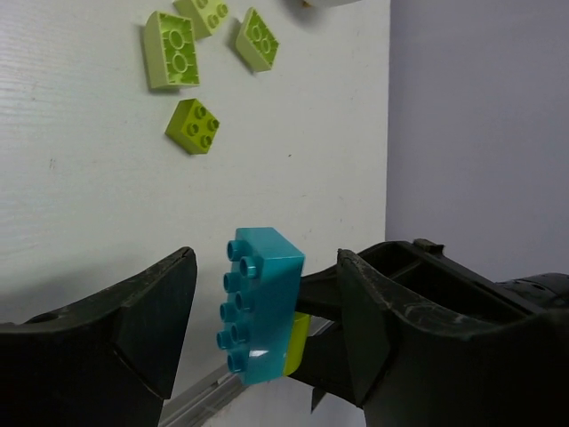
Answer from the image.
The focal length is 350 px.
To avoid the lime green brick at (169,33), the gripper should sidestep right.
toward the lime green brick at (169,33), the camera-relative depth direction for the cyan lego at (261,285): farther
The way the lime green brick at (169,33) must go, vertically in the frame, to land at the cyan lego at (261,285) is down.
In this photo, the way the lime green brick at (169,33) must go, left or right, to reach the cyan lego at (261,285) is right.
